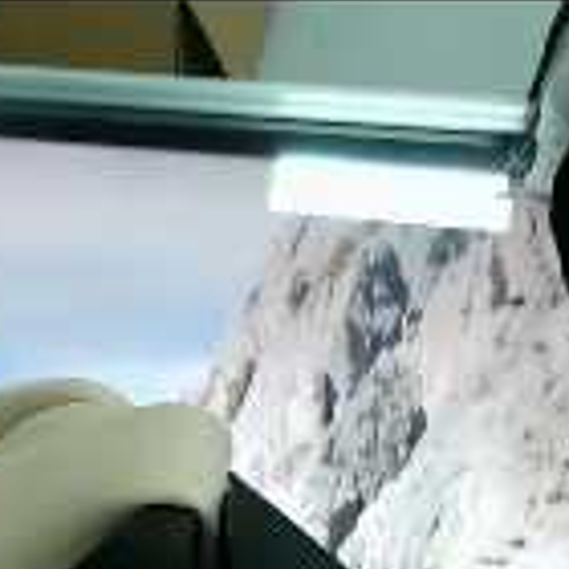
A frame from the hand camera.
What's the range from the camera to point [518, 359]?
33.2 in.

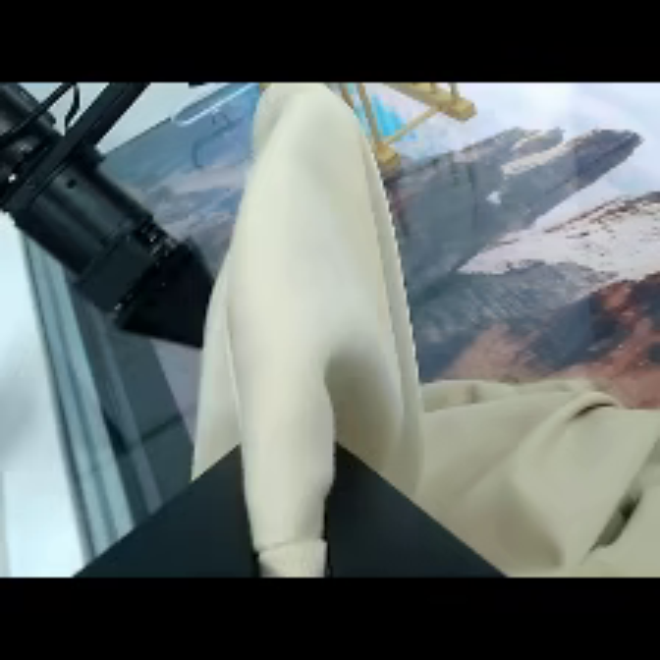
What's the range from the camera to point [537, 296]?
22.1 in.

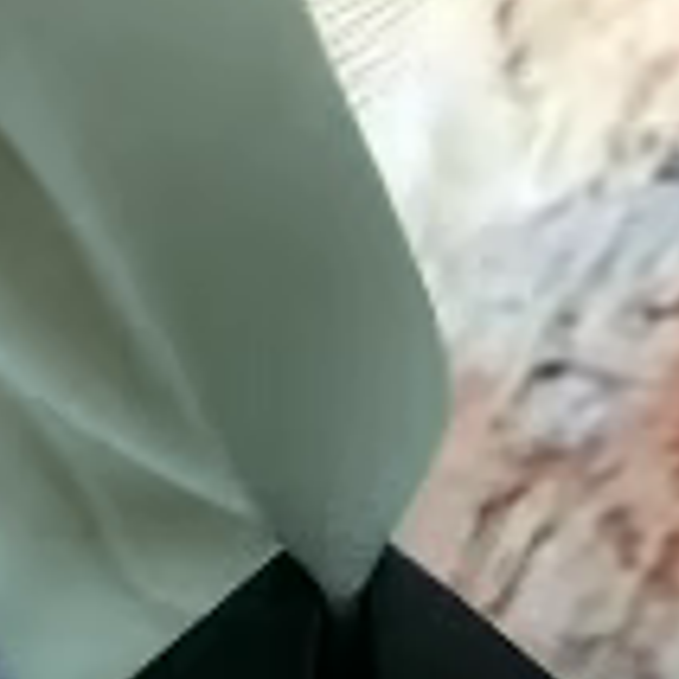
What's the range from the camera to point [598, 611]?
8.6 in.

